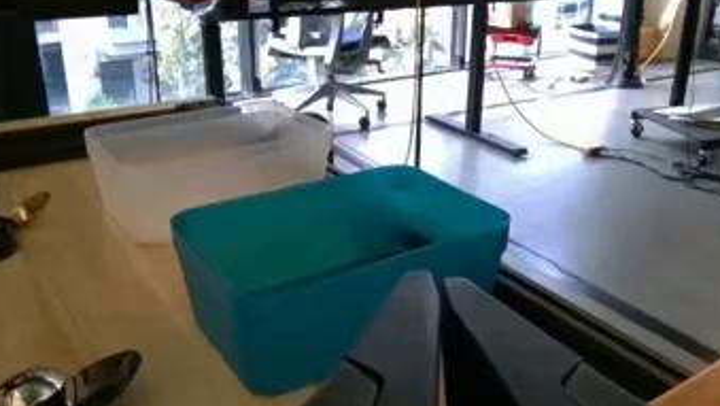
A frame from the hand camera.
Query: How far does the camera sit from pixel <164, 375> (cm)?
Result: Estimated at 39.3 cm.
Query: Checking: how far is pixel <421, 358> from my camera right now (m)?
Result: Roughly 0.074 m.
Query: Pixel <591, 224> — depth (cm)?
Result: Approximately 268.0 cm.
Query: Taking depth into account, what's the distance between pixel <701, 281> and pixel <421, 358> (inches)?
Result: Estimated: 96.5 in.
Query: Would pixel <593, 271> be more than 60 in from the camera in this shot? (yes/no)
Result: yes
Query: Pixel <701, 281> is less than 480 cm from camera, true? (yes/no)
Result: yes
